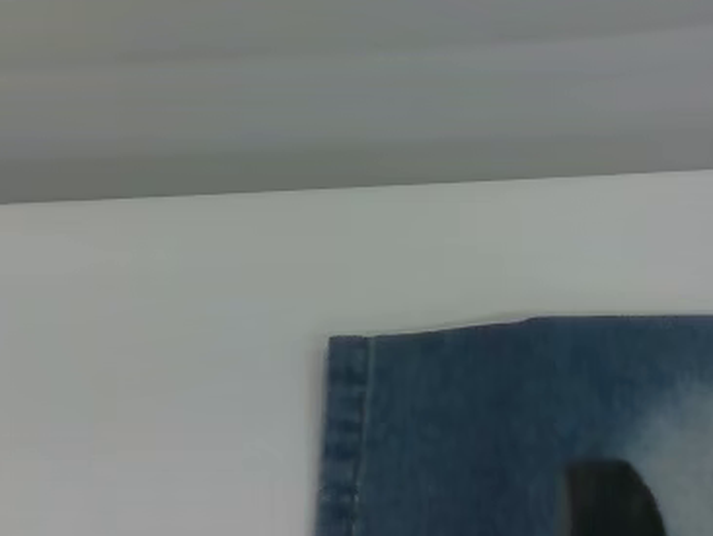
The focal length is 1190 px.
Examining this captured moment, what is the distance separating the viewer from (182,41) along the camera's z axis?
53.0cm

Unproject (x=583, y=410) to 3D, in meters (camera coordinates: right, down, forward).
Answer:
(0.093, 0.059, 0.489)

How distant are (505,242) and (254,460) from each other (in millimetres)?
155

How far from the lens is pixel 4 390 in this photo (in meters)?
0.48

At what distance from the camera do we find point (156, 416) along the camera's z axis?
48.0 centimetres

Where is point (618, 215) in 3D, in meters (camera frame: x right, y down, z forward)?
(0.122, -0.025, 0.555)

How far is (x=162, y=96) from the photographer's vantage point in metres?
0.56

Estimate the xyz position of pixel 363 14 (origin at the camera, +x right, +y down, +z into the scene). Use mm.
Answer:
(3, -112, 527)

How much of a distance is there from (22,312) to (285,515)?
0.14 m

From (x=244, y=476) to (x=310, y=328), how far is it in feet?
0.24

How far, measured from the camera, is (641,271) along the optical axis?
536 millimetres

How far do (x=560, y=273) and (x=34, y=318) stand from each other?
0.23m

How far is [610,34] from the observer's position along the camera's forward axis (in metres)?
0.56

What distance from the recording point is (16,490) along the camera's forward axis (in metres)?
0.46

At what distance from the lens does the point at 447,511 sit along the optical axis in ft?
1.52

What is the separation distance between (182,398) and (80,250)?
8.7cm

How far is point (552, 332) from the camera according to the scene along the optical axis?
20.06 inches

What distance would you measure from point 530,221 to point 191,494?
0.658 feet
